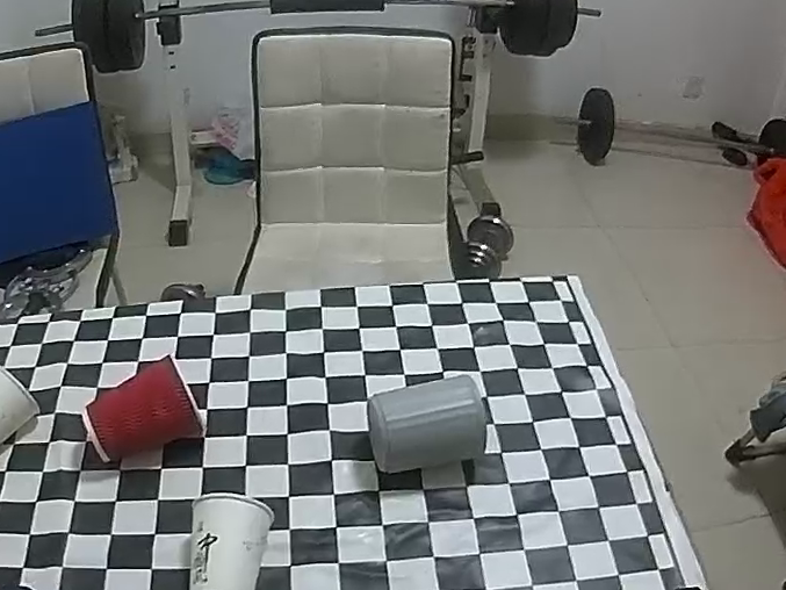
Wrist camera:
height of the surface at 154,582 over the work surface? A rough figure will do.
Its height is 0 cm.
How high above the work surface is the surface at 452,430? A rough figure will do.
Its height is 7 cm.
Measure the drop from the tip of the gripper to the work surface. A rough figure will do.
I'd estimate 48 cm.
